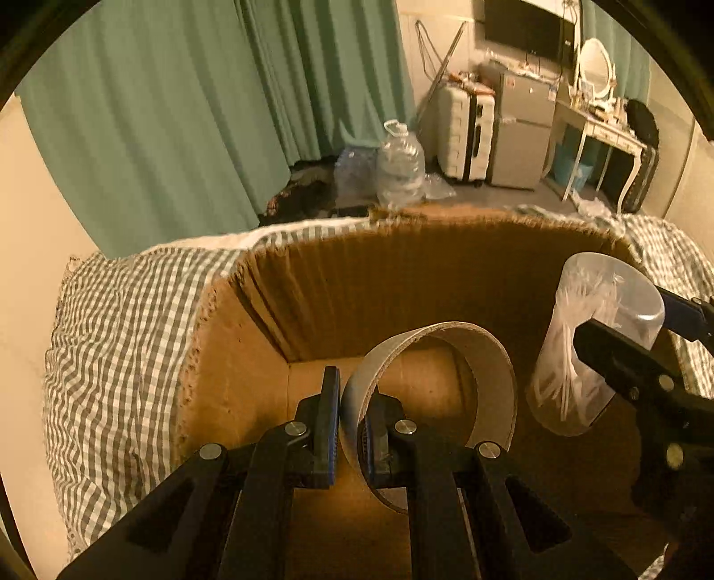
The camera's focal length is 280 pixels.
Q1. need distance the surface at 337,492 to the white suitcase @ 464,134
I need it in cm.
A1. 172.7 cm.

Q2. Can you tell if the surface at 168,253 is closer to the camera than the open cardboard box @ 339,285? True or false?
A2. False.

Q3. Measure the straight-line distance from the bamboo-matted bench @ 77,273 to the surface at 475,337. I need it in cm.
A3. Not in view.

